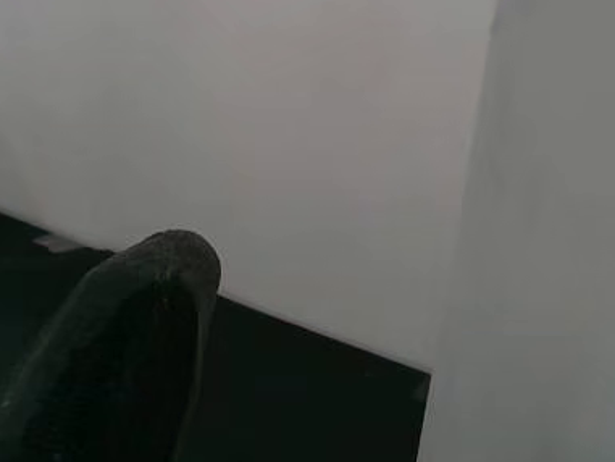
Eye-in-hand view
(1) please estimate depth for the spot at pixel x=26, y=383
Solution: Close to 2.7 inches.
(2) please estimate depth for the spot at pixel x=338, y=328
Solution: Close to 23.9 inches.
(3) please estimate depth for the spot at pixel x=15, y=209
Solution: Close to 32.8 inches.
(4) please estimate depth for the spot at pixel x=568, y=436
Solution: Close to 2.6 inches.
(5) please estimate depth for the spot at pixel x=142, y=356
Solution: Close to 2.9 inches.
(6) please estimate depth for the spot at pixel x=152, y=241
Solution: Close to 3.7 inches.
